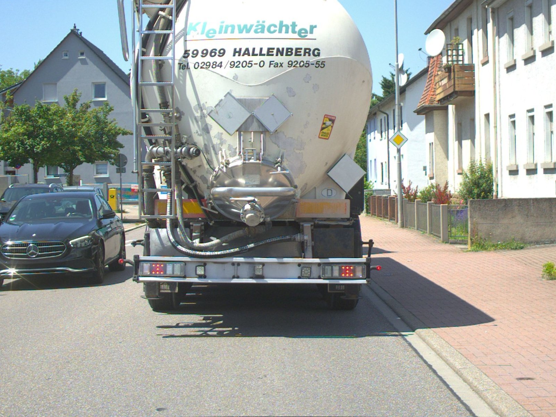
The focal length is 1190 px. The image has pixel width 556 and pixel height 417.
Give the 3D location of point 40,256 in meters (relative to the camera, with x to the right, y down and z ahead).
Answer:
(-3.69, 0.74, 18.45)

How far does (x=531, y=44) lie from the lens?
32.8m

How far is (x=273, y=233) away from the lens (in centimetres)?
1186

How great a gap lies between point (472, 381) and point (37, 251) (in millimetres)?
10605

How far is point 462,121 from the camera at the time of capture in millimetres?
45034

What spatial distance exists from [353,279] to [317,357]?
1215 mm

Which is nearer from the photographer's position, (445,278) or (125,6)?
(125,6)

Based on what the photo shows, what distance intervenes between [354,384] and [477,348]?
2145mm

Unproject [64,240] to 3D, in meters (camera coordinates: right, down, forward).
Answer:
(-3.30, 0.49, 18.40)

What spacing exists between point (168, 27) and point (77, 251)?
7.54 metres

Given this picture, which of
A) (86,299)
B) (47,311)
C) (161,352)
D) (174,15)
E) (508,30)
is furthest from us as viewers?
(508,30)

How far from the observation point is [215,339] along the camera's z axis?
1173cm

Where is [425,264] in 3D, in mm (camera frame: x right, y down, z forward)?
(2686, 1015, 21755)

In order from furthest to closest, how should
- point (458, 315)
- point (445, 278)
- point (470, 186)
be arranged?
point (470, 186) → point (445, 278) → point (458, 315)

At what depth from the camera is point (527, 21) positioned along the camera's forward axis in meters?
33.3

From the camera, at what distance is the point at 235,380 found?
9.22 m

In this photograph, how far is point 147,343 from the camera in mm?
11456

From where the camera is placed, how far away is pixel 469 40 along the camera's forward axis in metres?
41.9

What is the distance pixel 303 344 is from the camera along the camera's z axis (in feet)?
37.8

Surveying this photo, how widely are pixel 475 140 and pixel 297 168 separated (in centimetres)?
3177

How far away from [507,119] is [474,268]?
55.8 ft

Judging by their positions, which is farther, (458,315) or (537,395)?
(458,315)

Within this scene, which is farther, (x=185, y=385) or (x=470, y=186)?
(x=470, y=186)
